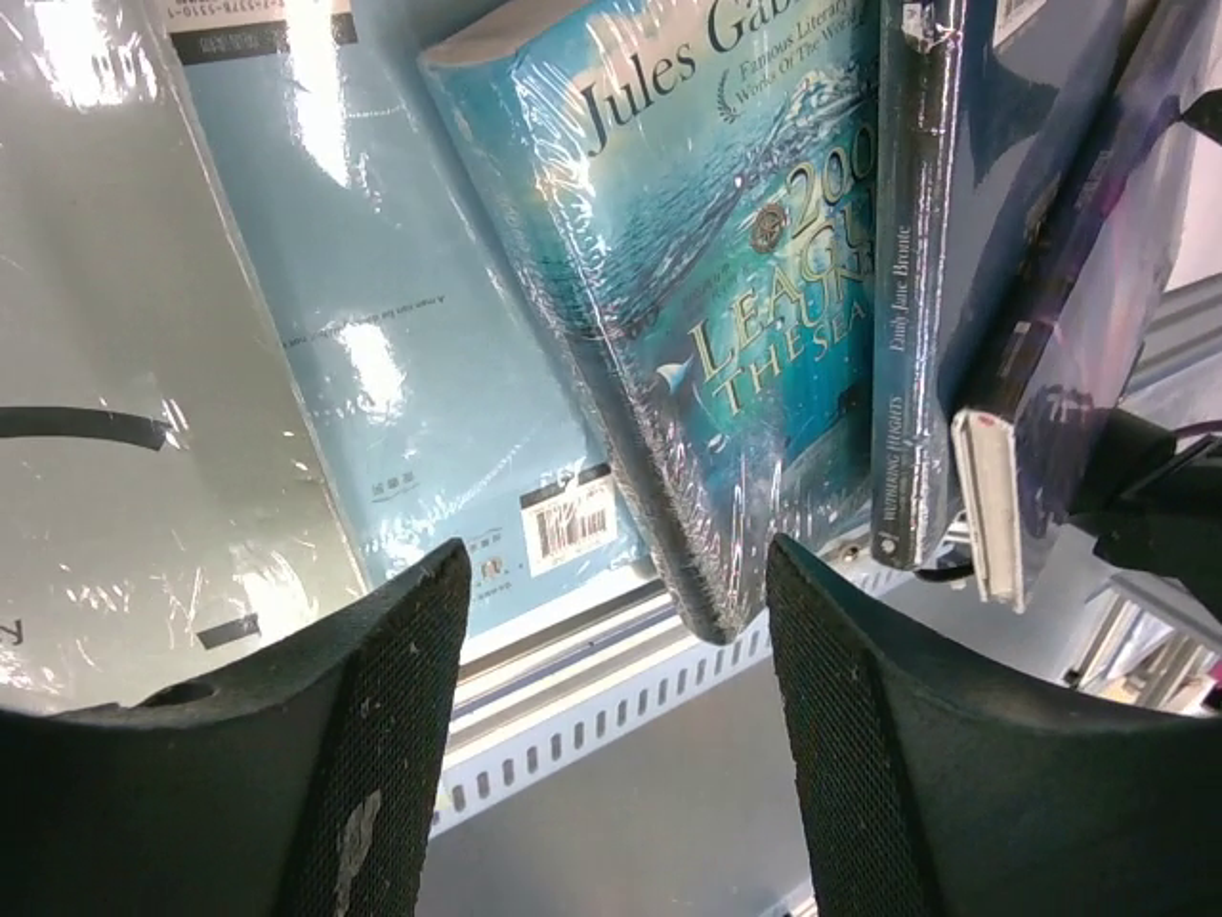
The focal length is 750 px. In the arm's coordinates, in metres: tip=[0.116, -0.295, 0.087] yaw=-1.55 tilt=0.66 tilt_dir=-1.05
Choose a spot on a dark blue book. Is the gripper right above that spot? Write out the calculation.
Dark blue book: pixel (1062, 348)
Where the gripper would land: (468, 414)
Gap right in the image ≈ 0.191 m
Gap up in the image ≈ -0.009 m (measured in the arm's xy plane; from this camera angle, the point appears above the landing spot)
Image right, in the arm's axes = (cos(yaw), sin(yaw)) = (cos(-1.55), sin(-1.55)) = (0.021, -1.000)
Image up, in the arm's axes = (-sin(yaw), cos(yaw)) = (1.000, 0.021)
Move = gap right × image right + gap up × image up = 0.191 × (0.021, -1.000) + (-0.009) × (1.000, 0.021) = (-0.005, -0.191) m
Goal = tip + move = (0.116, -0.295) + (-0.005, -0.191) = (0.111, -0.486) m
Distance to move = √((-0.005)² + (-0.191)²) = 0.191 m
Lined up (within 0.02 m)? 0.191 ≥ 0.02, so no
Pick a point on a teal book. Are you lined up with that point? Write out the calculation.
Teal book: pixel (669, 153)
Where the gripper would land: (468, 414)
Gap right in the image ≈ 0.041 m
Gap up in the image ≈ 0.065 m
Image right, in the arm's axes = (cos(yaw), sin(yaw)) = (cos(-1.55), sin(-1.55)) = (0.021, -1.000)
Image up, in the arm's axes = (-sin(yaw), cos(yaw)) = (1.000, 0.021)
Move = gap right × image right + gap up × image up = 0.041 × (0.021, -1.000) + 0.065 × (1.000, 0.021) = (0.066, -0.040) m
Goal = tip + move = (0.116, -0.295) + (0.066, -0.040) = (0.182, -0.335) m
Distance to move = √(0.066² + (-0.040)²) = 0.077 m
Lined up (within 0.02 m)? 0.077 ≥ 0.02, so no
